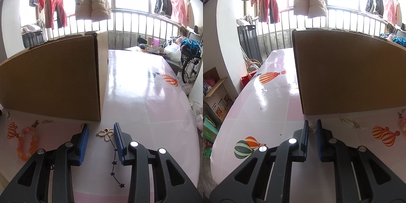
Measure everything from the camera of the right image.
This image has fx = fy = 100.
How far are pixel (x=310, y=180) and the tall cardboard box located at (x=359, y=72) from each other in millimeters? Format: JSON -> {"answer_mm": 131}
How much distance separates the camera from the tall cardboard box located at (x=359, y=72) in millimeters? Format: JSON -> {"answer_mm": 85}
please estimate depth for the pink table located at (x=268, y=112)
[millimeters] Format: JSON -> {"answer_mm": 156}
